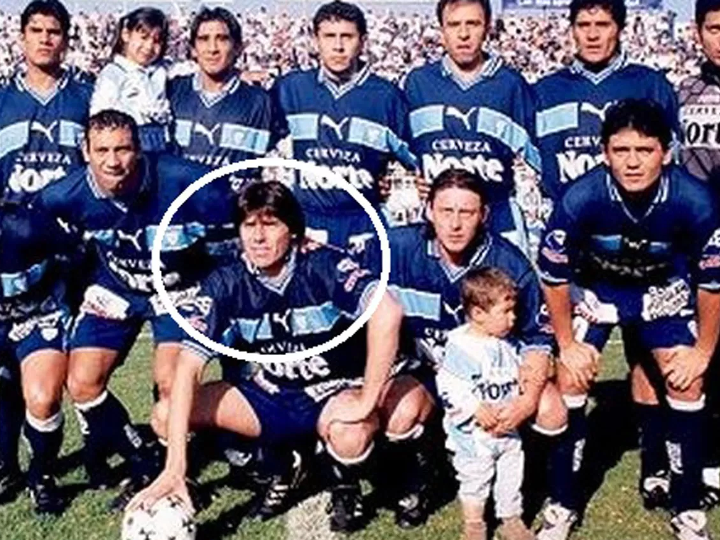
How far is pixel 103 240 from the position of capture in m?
5.03

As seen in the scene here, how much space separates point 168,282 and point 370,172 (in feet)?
3.97

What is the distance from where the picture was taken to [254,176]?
5.79 metres

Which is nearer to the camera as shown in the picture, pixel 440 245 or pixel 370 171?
pixel 440 245

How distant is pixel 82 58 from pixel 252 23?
17.8 feet

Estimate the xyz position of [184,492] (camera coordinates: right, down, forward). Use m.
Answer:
(-0.65, 0.82, 4.15)

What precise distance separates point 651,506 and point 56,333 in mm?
2745

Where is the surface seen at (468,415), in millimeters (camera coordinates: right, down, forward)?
(417, 557, 4299)

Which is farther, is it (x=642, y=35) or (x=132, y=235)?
(x=642, y=35)

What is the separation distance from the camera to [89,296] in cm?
516

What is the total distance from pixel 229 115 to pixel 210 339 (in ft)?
5.42

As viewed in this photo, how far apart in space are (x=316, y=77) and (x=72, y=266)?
5.16 feet

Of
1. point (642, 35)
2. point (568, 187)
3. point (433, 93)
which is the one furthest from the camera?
point (642, 35)

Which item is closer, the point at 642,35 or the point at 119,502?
the point at 119,502

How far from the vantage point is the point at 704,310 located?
4337mm

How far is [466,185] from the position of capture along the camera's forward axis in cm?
438

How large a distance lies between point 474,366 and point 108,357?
1709 millimetres

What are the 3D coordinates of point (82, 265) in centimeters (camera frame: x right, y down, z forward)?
(-132, -2, 532)

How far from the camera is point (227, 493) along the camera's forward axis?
514 cm

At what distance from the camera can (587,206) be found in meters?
4.33

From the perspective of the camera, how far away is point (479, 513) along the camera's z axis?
170 inches

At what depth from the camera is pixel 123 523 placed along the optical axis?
427 centimetres

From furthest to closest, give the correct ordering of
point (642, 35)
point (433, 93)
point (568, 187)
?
point (642, 35), point (433, 93), point (568, 187)
